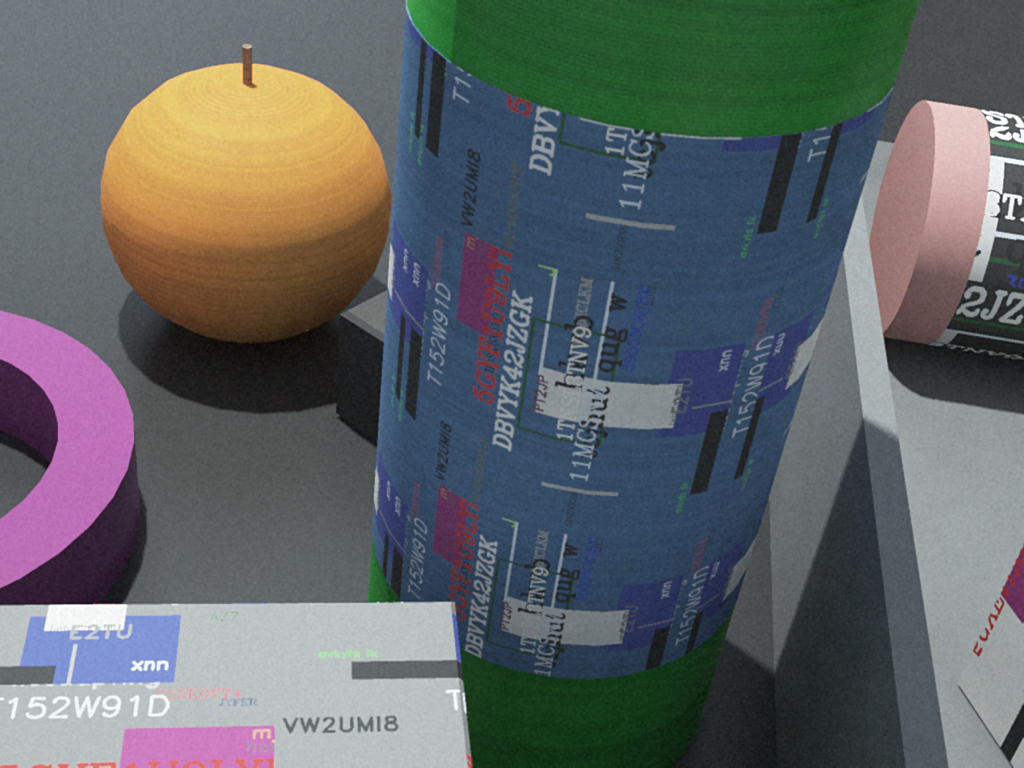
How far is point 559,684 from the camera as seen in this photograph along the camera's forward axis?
248 mm

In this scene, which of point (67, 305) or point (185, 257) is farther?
point (67, 305)

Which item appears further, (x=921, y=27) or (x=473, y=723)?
(x=921, y=27)

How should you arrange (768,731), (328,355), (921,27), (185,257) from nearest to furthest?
(768,731)
(185,257)
(328,355)
(921,27)

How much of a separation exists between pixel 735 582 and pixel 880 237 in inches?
7.78

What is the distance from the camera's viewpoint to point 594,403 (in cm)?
20.8

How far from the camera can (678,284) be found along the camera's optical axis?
19.5cm

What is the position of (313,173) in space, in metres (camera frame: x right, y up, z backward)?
(-0.050, 0.053, -0.341)

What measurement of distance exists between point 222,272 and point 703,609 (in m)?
0.157

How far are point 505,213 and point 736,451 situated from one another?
0.059m

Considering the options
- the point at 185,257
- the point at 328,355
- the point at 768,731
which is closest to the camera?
the point at 768,731

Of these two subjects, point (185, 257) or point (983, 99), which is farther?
point (983, 99)

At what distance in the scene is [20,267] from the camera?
1.306 ft

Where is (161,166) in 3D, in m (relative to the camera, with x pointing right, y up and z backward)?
(-0.087, 0.054, -0.337)

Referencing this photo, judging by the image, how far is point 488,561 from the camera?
23.4cm

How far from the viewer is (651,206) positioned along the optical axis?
0.187 m

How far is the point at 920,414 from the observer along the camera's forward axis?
385mm

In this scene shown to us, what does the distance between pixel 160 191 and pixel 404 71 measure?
0.482ft

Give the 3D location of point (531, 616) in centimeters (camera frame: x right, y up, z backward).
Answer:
(0.3, -4.1, -23.8)

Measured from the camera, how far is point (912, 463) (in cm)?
36.7

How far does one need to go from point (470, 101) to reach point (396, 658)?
86 millimetres

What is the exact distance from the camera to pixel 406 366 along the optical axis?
0.228 meters

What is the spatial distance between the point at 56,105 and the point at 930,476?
31.9 centimetres
